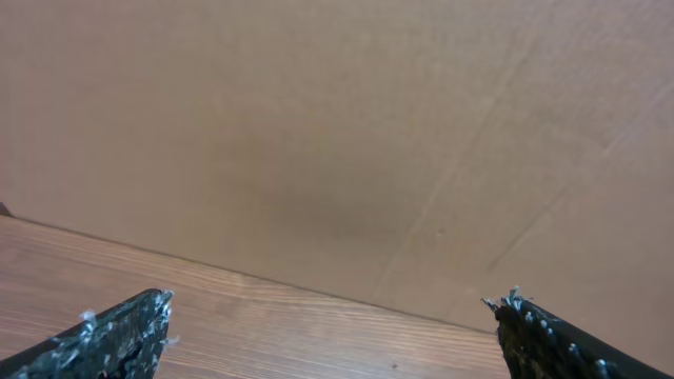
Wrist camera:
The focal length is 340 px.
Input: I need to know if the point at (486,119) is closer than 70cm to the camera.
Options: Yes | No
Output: Yes
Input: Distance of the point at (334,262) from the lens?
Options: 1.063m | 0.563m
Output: 0.563m
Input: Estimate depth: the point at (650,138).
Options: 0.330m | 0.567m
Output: 0.330m
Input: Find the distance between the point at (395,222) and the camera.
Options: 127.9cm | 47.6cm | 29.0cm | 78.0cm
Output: 47.6cm
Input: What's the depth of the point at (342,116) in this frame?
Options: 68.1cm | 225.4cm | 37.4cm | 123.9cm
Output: 37.4cm
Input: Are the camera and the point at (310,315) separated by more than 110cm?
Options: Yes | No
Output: No
